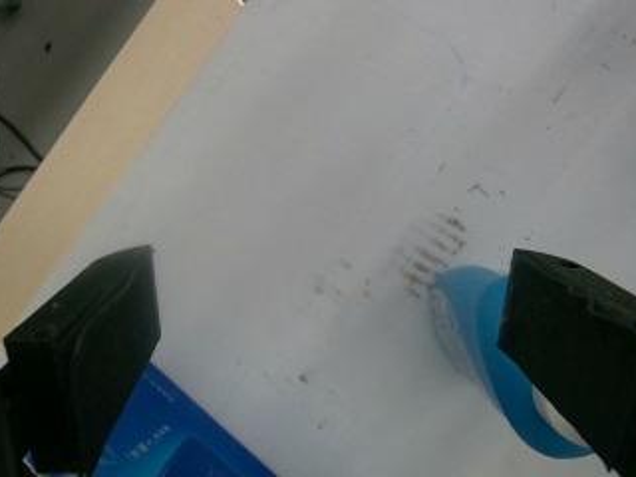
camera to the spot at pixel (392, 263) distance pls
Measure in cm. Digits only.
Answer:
36.5
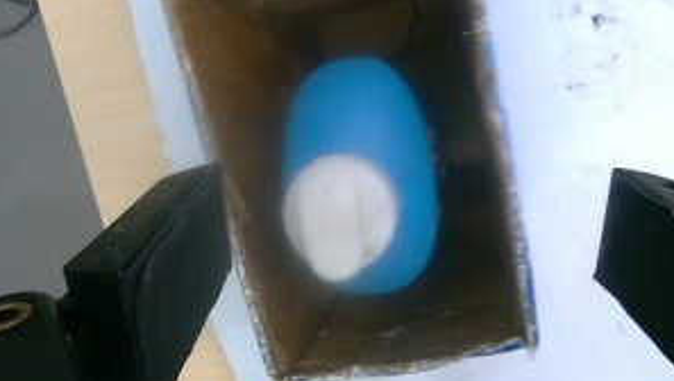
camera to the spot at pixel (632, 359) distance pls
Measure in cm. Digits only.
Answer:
31.8
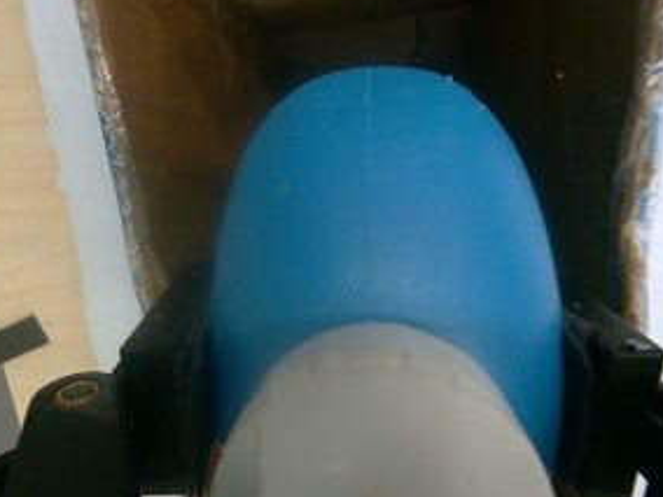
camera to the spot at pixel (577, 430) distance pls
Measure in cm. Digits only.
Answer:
7.5
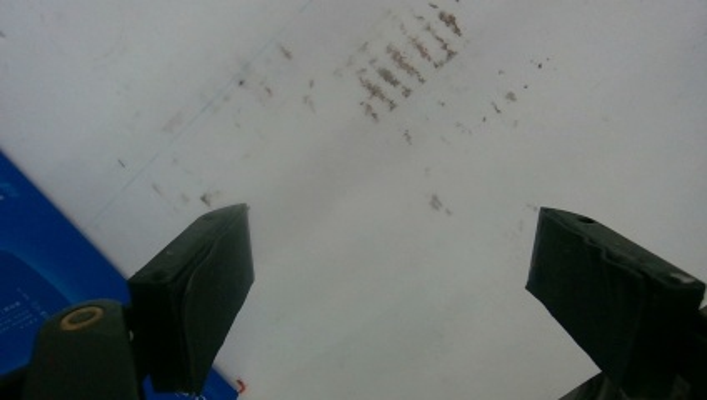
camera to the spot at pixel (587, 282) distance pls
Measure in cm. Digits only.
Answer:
7.7
